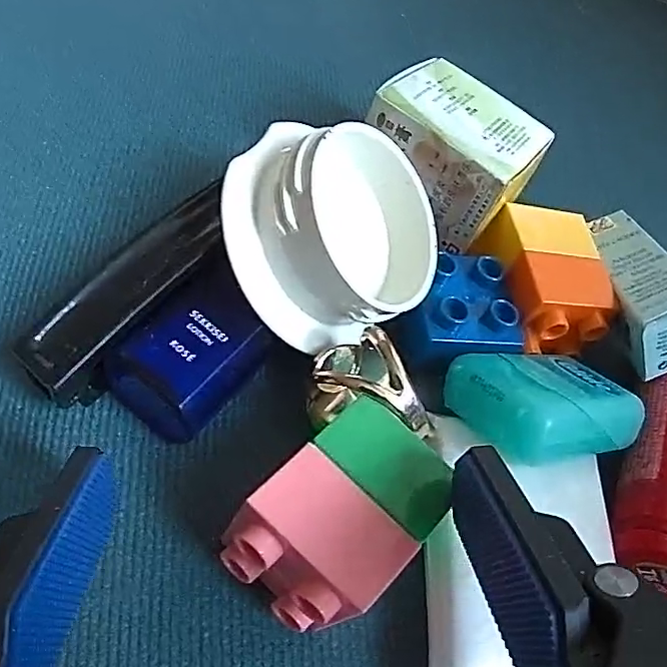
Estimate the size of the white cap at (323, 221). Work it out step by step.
True span: about 5.7 cm
Edge pixels: (268, 129), (383, 321)
Span in pixels = sqrt((383 - 268)^2 + (321 - 129)^2) = 224 px
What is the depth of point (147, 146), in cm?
20.5
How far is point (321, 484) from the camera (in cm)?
11.6
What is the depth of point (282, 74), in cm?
24.8
